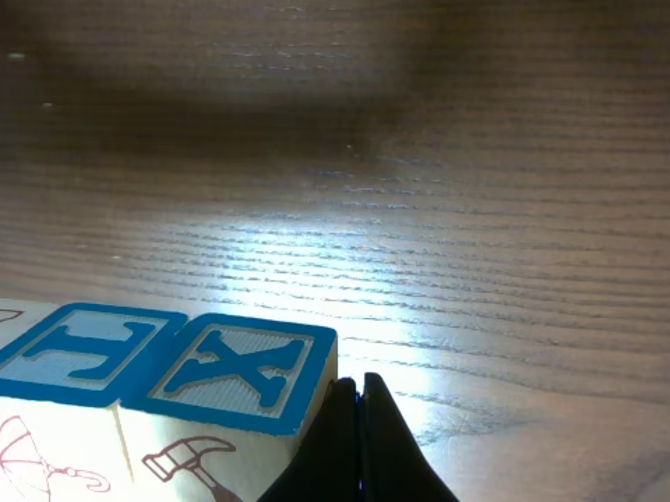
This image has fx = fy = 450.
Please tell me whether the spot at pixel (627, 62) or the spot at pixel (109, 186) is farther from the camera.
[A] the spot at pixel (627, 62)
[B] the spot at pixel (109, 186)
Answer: [B] the spot at pixel (109, 186)
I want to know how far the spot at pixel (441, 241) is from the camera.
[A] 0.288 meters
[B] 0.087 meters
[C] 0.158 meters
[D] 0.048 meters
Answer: [C] 0.158 meters
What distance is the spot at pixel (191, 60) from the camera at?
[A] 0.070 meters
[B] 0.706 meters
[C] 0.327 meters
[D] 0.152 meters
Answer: [D] 0.152 meters
